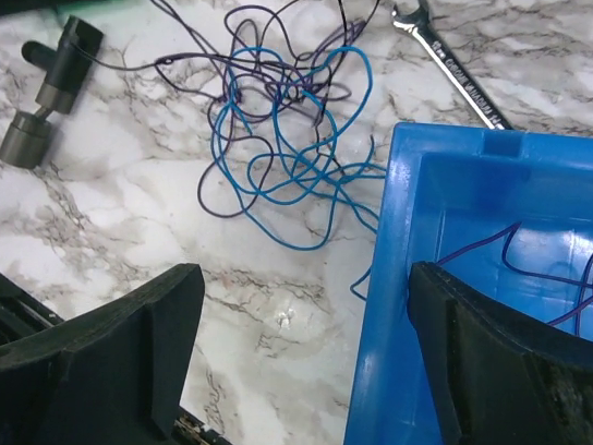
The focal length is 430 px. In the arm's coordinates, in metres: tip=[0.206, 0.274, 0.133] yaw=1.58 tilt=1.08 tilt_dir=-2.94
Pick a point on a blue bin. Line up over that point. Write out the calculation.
Blue bin: pixel (461, 184)
Where the gripper would land: (378, 280)
Gap right in the picture ~ 0.053 m
Gap up in the picture ~ 0.035 m
Picture right, in the arm's axes = (cos(yaw), sin(yaw)) = (cos(1.58), sin(1.58)) = (-0.009, 1.000)
Picture up, in the arm's axes = (-sin(yaw), cos(yaw)) = (-1.000, -0.009)
Move = gap right * picture right + gap up * picture up = 0.053 * (-0.009, 1.000) + 0.035 * (-1.000, -0.009) = (-0.035, 0.053) m
Goal = tip + move = (0.206, 0.274) + (-0.035, 0.053) = (0.171, 0.327) m
Length of the move = sqrt((-0.035)**2 + 0.053**2) = 0.064 m
Lined up before the move (within 0.02 m)? 0.064 >= 0.02, so no
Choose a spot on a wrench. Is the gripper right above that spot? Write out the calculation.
Wrench: pixel (414, 24)
Where the gripper would land: (378, 280)
Gap right in the picture ~ 0.030 m
Gap up in the picture ~ 0.158 m
Picture right, in the arm's axes = (cos(yaw), sin(yaw)) = (cos(1.58), sin(1.58)) = (-0.009, 1.000)
Picture up, in the arm's axes = (-sin(yaw), cos(yaw)) = (-1.000, -0.009)
Move = gap right * picture right + gap up * picture up = 0.030 * (-0.009, 1.000) + 0.158 * (-1.000, -0.009) = (-0.158, 0.029) m
Goal = tip + move = (0.206, 0.274) + (-0.158, 0.029) = (0.048, 0.303) m
Length of the move = sqrt((-0.158)**2 + 0.029**2) = 0.161 m
Lined up (within 0.02 m)? 0.161 >= 0.02, so no
